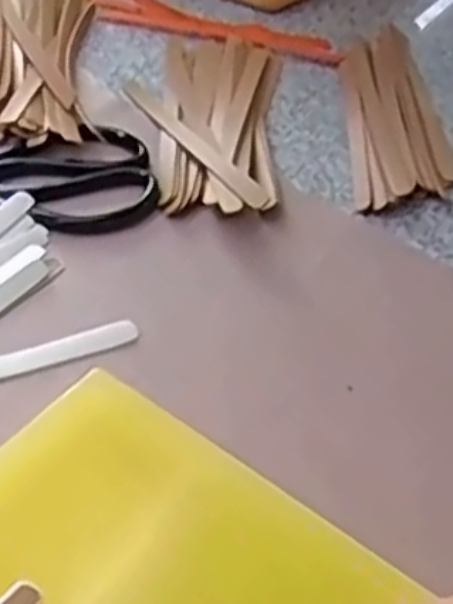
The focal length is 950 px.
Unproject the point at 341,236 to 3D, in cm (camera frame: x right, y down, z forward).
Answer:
(7.1, -4.1, 59.1)

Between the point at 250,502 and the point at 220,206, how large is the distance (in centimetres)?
21.1

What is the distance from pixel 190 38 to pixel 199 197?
0.679 ft

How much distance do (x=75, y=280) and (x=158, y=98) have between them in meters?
0.19

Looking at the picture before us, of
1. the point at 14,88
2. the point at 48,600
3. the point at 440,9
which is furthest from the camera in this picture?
the point at 440,9

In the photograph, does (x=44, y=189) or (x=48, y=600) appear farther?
(x=44, y=189)

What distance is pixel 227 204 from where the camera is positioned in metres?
0.57

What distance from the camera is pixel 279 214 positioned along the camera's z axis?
0.59 metres

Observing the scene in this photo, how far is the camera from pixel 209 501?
419 mm

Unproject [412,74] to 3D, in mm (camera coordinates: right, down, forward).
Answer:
(143, -176, 725)

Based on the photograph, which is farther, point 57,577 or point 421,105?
point 421,105

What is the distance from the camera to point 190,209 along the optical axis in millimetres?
588

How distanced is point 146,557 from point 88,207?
250 millimetres

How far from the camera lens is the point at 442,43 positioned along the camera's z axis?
761 mm

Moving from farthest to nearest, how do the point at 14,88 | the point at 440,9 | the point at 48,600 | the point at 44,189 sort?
the point at 440,9 → the point at 14,88 → the point at 44,189 → the point at 48,600

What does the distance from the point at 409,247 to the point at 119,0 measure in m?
0.35

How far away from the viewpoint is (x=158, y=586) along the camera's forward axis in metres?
0.39

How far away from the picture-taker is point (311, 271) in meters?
0.58

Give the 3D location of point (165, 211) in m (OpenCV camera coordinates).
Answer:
(-0.038, -0.056, 0.587)

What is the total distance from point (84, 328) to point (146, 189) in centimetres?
11.8

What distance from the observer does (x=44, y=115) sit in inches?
24.49

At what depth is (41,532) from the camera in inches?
15.67

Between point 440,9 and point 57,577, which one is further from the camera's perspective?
point 440,9
